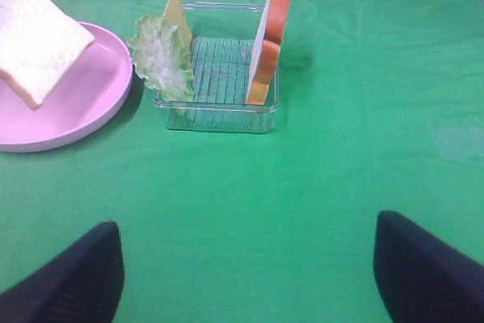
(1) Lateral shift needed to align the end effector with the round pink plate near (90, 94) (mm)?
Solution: Left by 171mm
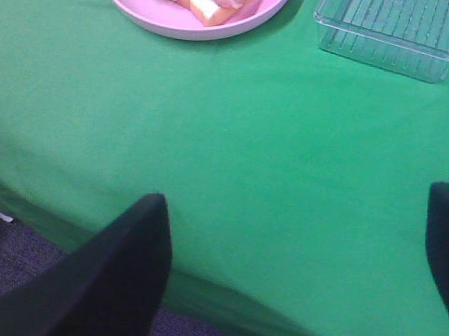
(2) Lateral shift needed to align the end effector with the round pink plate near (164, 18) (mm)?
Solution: Left by 122mm
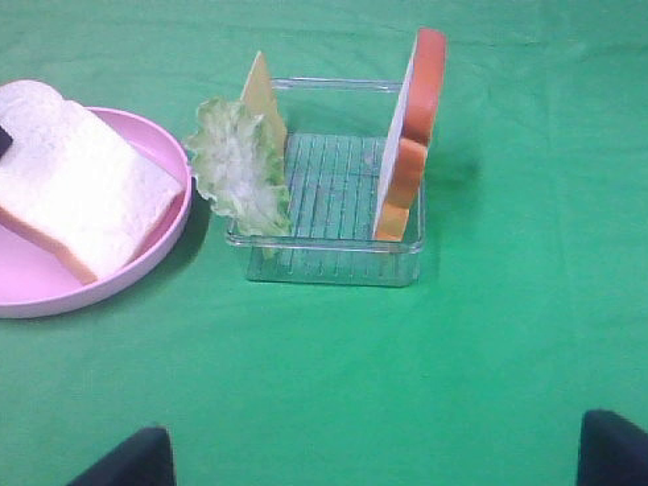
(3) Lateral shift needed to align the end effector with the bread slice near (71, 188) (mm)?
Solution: Left by 200mm
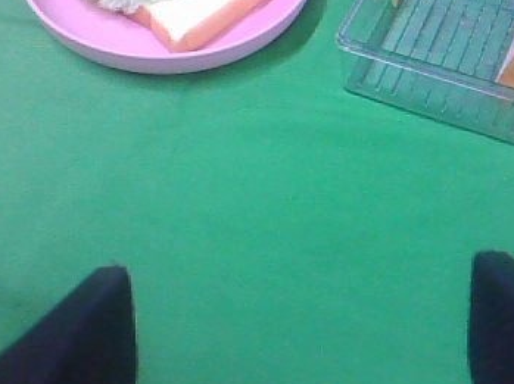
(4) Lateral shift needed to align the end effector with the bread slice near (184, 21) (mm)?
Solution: Left by 62mm
